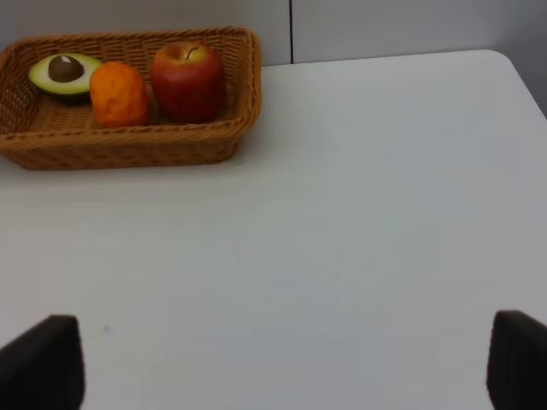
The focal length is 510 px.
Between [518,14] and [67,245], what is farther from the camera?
[518,14]

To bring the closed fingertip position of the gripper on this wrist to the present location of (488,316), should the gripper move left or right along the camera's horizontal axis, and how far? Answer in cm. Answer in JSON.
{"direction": "right", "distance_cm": 16.6}

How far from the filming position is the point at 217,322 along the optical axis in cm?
42.0

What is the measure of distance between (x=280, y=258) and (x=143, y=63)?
0.319m

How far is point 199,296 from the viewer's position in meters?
0.438

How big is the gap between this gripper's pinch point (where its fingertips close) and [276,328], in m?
0.300

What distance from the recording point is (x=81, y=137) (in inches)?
19.38

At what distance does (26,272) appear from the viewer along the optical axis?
46.5 centimetres

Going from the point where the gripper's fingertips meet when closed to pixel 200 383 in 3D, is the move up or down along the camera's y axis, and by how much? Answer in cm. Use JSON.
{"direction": "down", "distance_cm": 10.0}

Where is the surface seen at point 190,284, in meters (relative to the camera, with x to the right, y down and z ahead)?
(-0.071, 0.066, 0.447)

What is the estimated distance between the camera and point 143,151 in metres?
0.521

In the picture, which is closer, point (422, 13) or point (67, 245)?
point (67, 245)

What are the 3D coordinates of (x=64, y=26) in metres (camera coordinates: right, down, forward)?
(-0.246, -0.215, 0.617)

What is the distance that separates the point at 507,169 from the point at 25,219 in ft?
1.582

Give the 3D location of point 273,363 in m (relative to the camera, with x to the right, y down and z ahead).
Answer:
(0.002, 0.118, 0.392)

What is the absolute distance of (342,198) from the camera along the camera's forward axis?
507mm

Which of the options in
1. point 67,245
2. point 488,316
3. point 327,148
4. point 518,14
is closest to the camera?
point 488,316

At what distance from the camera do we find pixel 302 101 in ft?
2.047

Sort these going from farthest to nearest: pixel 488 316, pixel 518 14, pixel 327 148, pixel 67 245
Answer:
pixel 518 14
pixel 327 148
pixel 67 245
pixel 488 316

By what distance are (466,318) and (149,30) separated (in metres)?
0.475

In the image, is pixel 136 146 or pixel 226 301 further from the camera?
pixel 136 146

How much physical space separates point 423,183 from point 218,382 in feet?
0.914

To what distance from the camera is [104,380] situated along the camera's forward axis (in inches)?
15.42

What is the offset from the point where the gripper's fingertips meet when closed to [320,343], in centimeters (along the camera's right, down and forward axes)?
(3.4, 7.5, 28.1)

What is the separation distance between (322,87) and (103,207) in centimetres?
30.1

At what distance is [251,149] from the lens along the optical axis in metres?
0.567

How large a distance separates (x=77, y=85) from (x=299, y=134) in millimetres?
257
